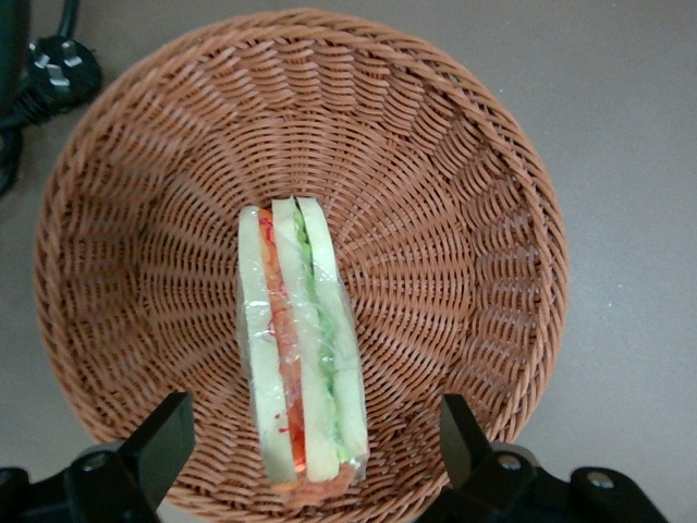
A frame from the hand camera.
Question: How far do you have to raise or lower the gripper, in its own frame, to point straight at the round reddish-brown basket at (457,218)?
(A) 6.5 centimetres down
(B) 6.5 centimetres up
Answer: (B) 6.5 centimetres up

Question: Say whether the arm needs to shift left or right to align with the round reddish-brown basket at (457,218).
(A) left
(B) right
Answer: (B) right

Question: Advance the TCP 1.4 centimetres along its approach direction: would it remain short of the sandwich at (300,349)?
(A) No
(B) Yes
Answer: (B) Yes

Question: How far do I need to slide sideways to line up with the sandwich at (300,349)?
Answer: 1.1 centimetres to the left

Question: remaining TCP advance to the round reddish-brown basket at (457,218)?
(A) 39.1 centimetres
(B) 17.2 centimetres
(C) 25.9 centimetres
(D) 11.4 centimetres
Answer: (D) 11.4 centimetres

